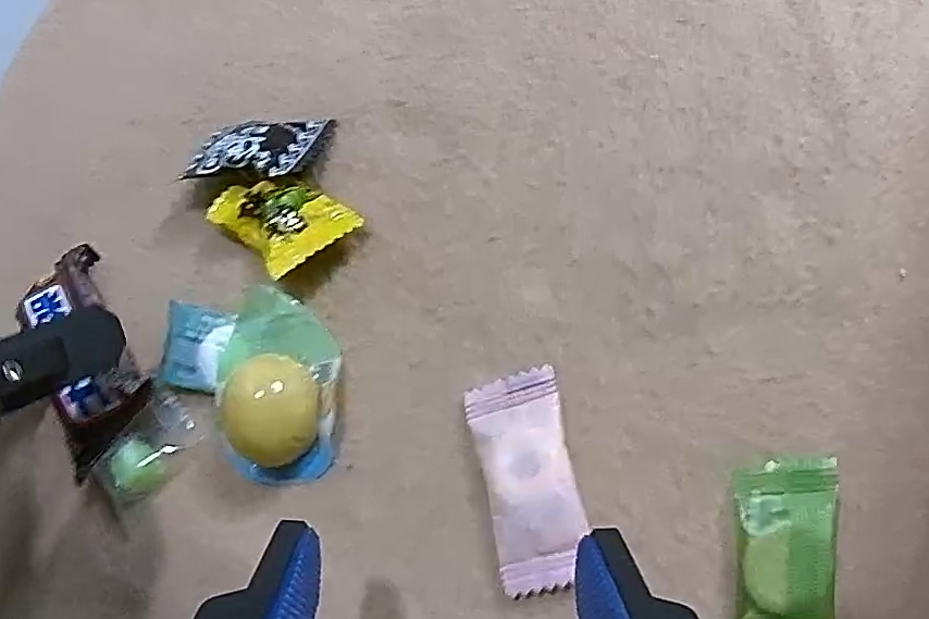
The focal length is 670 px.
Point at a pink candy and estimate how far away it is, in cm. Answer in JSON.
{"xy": [527, 491], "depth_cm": 14.4}
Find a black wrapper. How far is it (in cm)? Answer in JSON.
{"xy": [258, 148], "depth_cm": 18.1}
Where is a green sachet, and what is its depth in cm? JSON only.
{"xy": [785, 556], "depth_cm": 12.6}
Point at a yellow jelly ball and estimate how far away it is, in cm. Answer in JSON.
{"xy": [274, 404], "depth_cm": 15.4}
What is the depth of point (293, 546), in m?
0.105
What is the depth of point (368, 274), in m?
0.172
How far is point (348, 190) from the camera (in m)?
0.180
